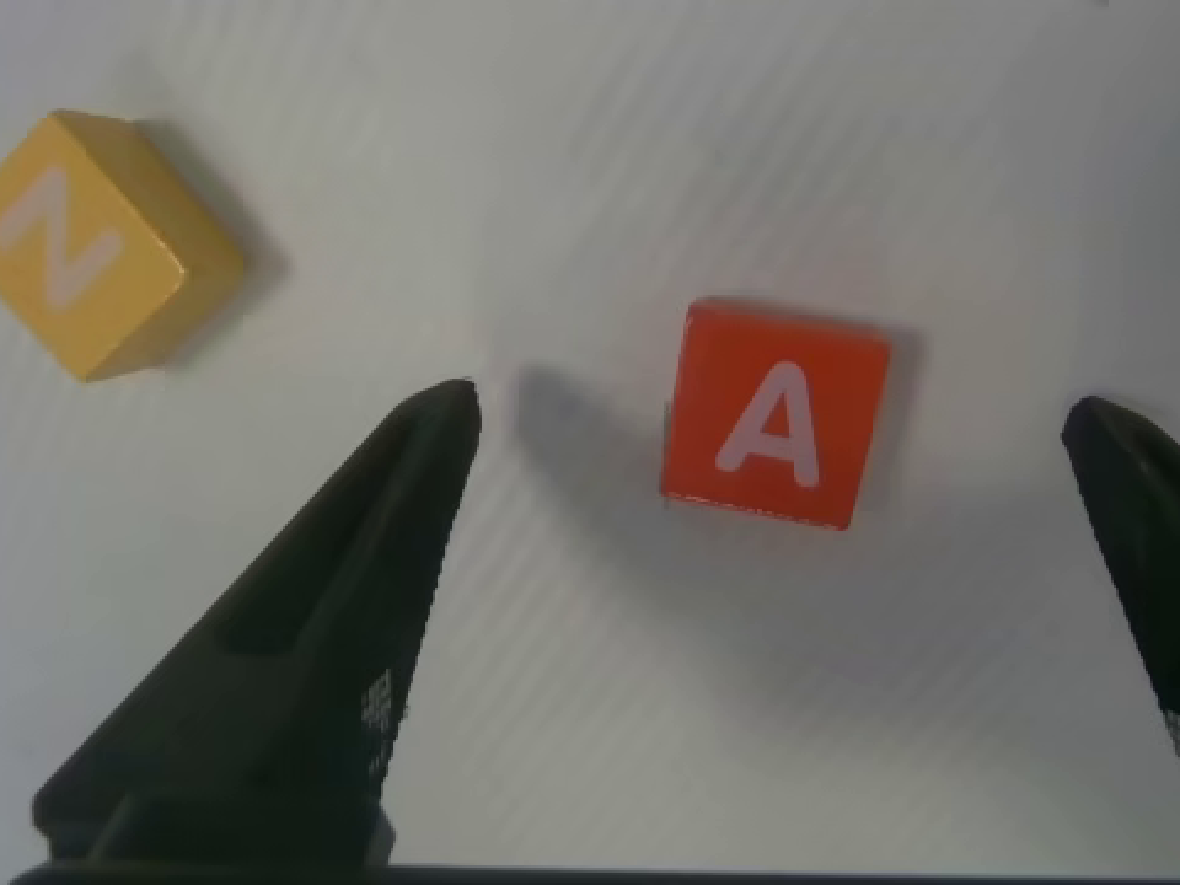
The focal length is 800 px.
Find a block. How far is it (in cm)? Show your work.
Location: (84, 232)
Edge pixels: (20, 316), (173, 174)
Span in pixels = √((173 − 20)² + (316 − 174)²) = 209 px
Real span ≈ 3.2 cm
Distance = focal length × real span / span in pixels = 800 × 3.2 / 209 = 12.2 cm
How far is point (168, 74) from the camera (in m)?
0.127
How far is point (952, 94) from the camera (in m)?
0.119
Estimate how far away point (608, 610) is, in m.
0.147
